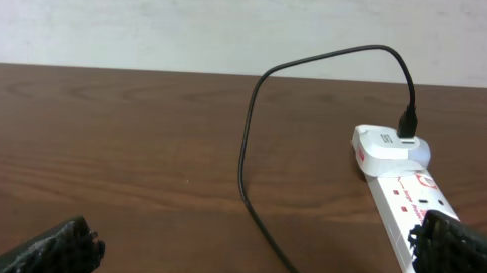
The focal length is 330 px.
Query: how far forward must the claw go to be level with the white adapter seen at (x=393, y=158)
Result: 0.210 m.
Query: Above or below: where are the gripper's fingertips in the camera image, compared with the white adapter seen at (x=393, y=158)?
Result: Below.
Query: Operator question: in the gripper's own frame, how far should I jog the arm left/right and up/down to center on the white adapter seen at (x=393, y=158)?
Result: 0.143 m right and 0.092 m down.
